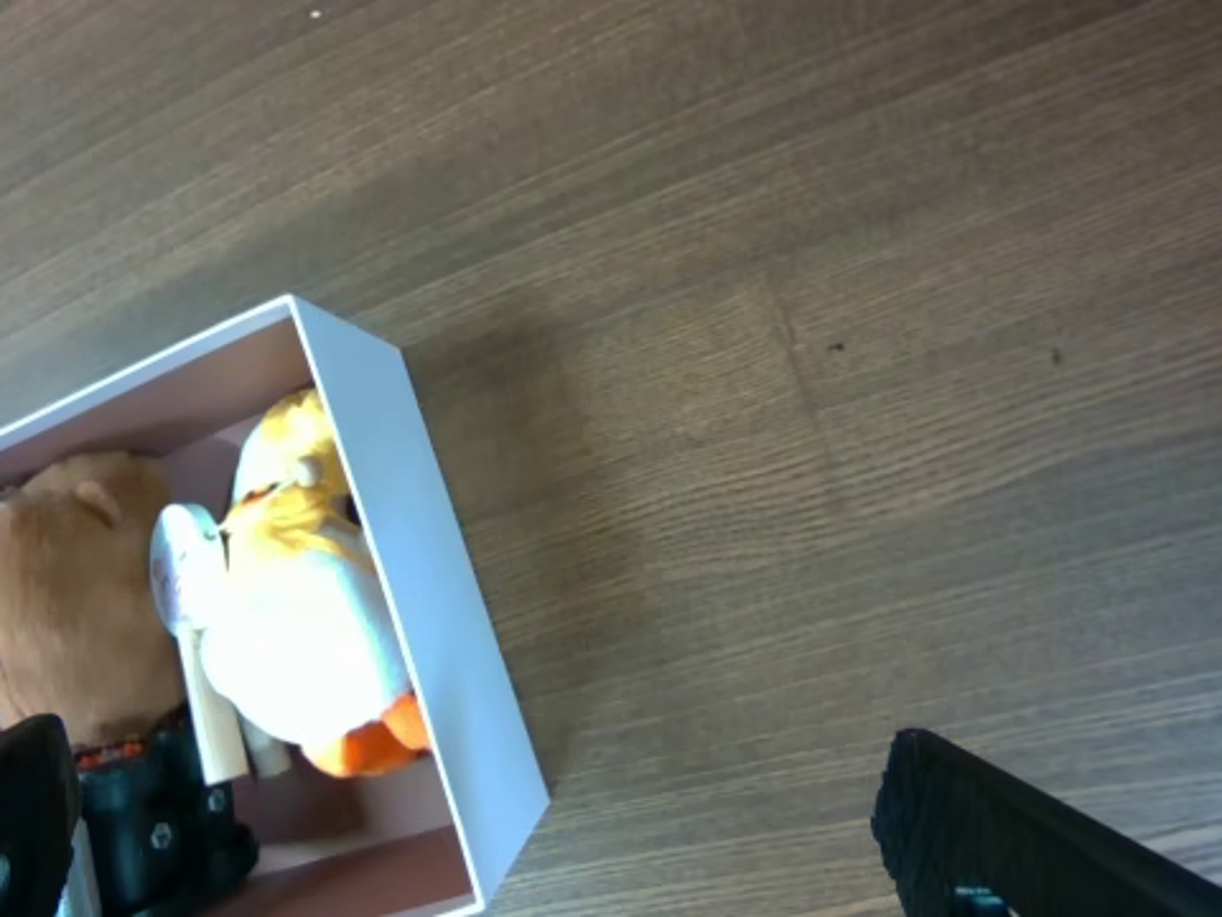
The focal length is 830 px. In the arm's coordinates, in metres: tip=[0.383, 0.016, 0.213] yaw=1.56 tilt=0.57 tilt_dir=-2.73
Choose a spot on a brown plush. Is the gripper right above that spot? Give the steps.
Brown plush: at (72, 645)
Spot straight below the gripper: (645, 597)
Error right in the image ≈ -0.189 m
Error up in the image ≈ -0.015 m
Image right, in the arm's axes = (cos(yaw), sin(yaw)) = (cos(1.56), sin(1.56)) = (0.011, 1.000)
Image up, in the arm's axes = (-sin(yaw), cos(yaw)) = (-1.000, 0.011)
Move = error right * image right + error up * image up = -0.189 * (0.011, 1.000) + (-0.015) * (-1.000, 0.011) = (0.013, -0.189) m
Target = tip + move = (0.383, 0.016) + (0.013, -0.189) = (0.396, -0.173) m
Length of the move = sqrt(0.013^2 + (-0.189)^2) = 0.189 m
Lined up (within 0.02 m)? 0.189 >= 0.02, so no
